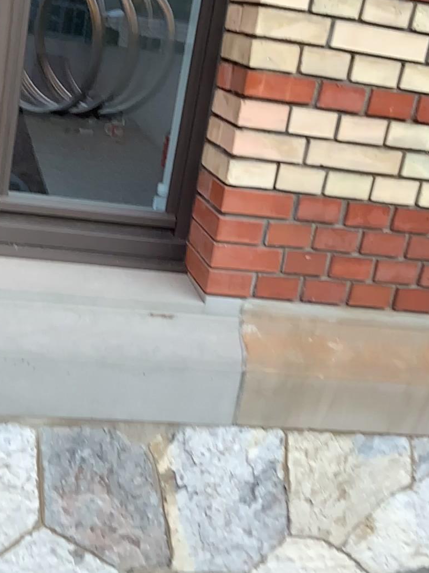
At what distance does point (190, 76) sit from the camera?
2.26m

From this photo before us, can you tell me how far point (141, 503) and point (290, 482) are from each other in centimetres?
39

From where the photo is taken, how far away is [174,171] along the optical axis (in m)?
2.37

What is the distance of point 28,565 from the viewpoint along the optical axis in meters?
2.23

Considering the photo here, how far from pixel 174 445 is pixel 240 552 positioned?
0.39 m

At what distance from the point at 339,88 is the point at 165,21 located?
2.40 feet

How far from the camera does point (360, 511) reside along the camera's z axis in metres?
2.44

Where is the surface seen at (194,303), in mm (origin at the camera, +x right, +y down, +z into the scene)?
(-50, 44, 2223)

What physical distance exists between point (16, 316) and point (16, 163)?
1.52 feet

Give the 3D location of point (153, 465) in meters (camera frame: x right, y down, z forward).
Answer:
(-0.15, 0.44, 2.23)

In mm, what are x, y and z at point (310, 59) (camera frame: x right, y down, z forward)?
(230, -540, 2075)

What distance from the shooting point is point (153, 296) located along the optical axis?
222 centimetres

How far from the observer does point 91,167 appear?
2433 millimetres

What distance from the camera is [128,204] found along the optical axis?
94.1 inches

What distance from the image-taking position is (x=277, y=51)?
207 cm

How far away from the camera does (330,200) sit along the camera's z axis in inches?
87.1
